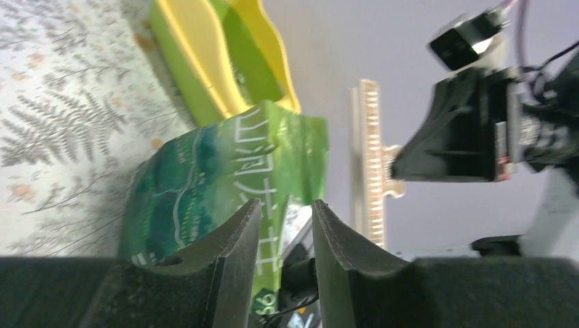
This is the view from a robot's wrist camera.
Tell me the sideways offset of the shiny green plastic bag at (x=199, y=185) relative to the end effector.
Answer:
left 93 millimeters
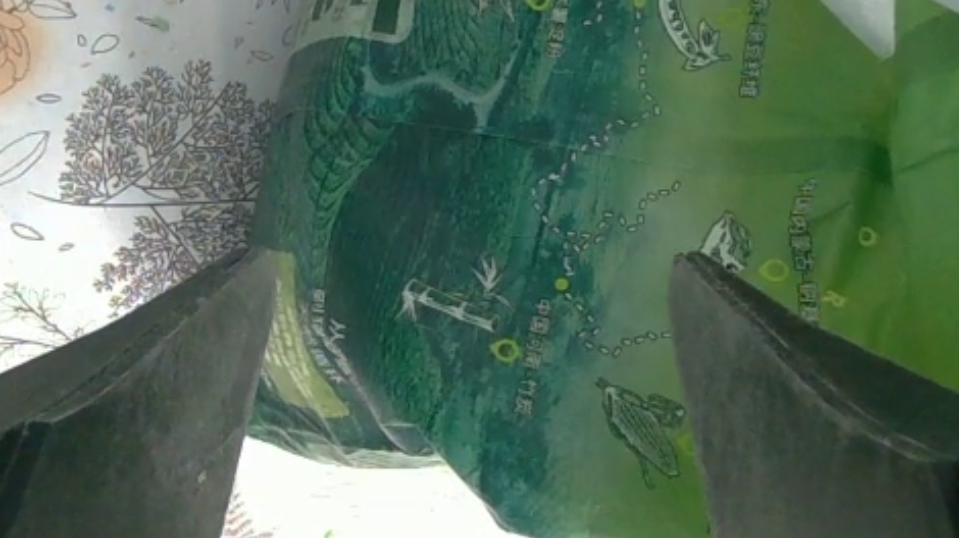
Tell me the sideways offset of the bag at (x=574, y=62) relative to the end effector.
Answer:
right 23 millimeters
